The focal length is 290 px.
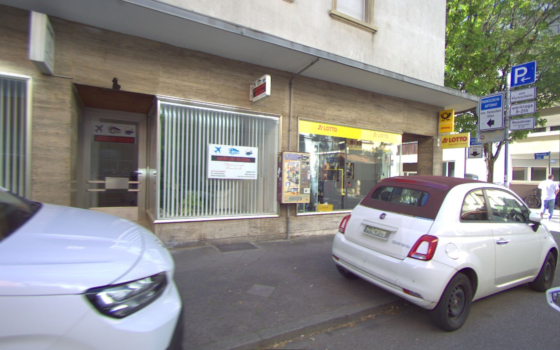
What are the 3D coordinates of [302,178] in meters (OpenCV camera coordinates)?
(0.43, 0.03, 6.05)

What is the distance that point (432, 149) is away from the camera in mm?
8938

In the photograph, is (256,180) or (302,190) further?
(256,180)

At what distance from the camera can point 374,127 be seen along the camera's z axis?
760 centimetres

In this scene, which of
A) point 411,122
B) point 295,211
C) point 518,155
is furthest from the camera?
point 518,155

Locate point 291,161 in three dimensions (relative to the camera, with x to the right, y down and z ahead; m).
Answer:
(0.20, -0.32, 5.94)

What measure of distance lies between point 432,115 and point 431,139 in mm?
726

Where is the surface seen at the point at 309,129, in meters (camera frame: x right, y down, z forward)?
(0.63, -1.04, 6.58)

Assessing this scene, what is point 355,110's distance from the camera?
283 inches

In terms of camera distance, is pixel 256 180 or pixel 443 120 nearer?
pixel 256 180

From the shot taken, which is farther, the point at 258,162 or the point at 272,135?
the point at 258,162

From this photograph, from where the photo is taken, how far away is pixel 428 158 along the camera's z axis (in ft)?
29.1

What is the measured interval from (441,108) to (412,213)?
7012mm

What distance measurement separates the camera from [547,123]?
16076mm

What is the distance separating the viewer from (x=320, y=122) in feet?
22.1

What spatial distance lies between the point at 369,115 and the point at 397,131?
114 cm

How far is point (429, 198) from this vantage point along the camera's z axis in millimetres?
3134

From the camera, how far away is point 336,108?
6961 millimetres

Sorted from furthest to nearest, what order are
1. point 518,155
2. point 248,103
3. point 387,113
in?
1. point 518,155
2. point 387,113
3. point 248,103

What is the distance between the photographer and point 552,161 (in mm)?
17219

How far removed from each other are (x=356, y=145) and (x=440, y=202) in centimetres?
507

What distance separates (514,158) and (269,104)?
61.4 ft

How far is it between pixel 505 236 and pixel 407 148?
2198 centimetres
